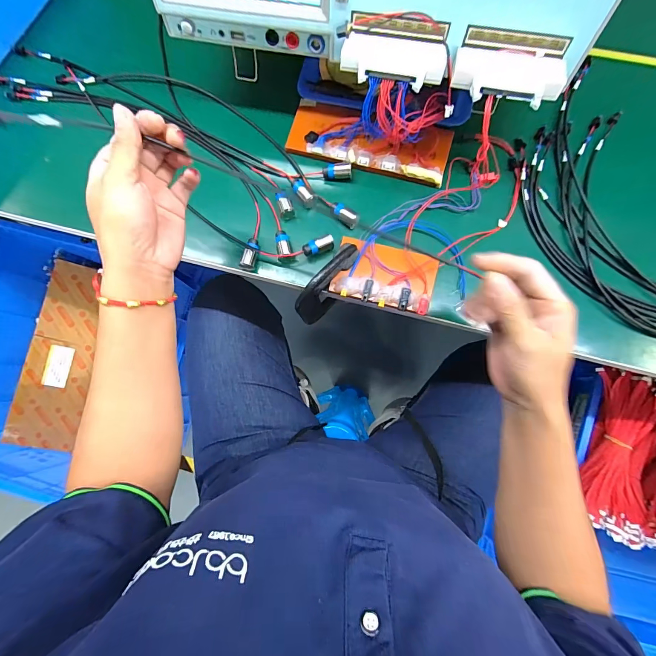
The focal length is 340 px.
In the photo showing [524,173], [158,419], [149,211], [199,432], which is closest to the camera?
[149,211]

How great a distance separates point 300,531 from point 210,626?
0.070 m

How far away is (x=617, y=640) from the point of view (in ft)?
0.876

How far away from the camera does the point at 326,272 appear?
0.376 meters

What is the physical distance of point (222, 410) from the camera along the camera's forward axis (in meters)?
0.537

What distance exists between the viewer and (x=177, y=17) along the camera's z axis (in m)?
0.353

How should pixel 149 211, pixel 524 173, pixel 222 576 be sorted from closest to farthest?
pixel 222 576 < pixel 149 211 < pixel 524 173

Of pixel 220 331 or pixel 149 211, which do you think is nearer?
pixel 149 211

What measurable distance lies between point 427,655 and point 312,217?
417 mm

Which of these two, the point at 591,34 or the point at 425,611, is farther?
the point at 591,34

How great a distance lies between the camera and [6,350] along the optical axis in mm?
836

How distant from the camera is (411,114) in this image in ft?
1.178

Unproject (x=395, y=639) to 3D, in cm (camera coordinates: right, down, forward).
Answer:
(3.7, 16.9, 18.5)

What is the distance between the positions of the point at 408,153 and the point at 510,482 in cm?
38.5

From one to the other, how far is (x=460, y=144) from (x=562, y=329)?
10.68 inches

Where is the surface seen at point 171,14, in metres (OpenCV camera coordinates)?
(-0.161, -0.322, 0.350)

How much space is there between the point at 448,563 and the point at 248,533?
0.143 meters

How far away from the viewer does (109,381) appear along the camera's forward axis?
0.976 feet

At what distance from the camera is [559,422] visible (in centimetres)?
30.3

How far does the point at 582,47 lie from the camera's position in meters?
0.300

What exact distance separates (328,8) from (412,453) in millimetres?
560

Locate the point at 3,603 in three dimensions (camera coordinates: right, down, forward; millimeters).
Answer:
(-170, 144, 178)
